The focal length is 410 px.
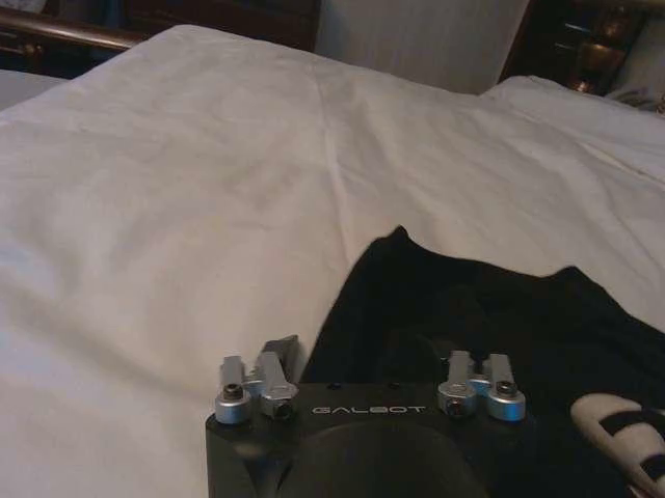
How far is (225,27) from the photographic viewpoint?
243.9 centimetres

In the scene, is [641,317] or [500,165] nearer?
[641,317]

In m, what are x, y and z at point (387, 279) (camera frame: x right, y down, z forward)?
(0.032, 0.015, 0.253)

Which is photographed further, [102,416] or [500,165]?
[500,165]

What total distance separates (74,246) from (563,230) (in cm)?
47.3

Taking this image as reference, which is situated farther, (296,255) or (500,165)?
(500,165)

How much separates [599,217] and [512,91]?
1027 millimetres

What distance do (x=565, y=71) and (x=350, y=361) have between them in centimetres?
352.2

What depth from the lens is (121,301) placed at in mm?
234

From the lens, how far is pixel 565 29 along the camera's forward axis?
9.461 feet

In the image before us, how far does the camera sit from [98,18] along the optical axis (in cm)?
249.0

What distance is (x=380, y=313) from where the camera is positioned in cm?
23.3

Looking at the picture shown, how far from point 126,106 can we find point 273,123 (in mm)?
189

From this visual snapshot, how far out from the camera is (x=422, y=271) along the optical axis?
285 millimetres

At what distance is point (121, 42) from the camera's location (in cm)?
119.8

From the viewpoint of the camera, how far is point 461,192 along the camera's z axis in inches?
19.49

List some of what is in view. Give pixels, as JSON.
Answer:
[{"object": "black fabric", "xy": [489, 312]}]

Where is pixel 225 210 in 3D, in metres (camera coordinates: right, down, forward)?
(-0.090, -0.037, 0.339)
